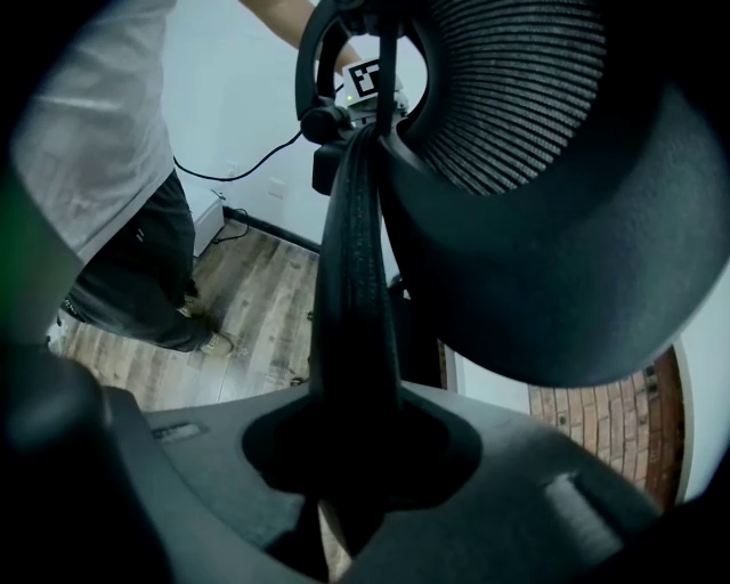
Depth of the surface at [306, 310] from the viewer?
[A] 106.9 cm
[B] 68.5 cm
[A]
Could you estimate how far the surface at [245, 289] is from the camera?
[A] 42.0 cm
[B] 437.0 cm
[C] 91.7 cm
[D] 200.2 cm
[C]
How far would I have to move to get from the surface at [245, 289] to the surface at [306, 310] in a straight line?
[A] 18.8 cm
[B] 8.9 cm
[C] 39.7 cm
[C]
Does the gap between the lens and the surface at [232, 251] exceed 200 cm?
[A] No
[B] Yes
[A]
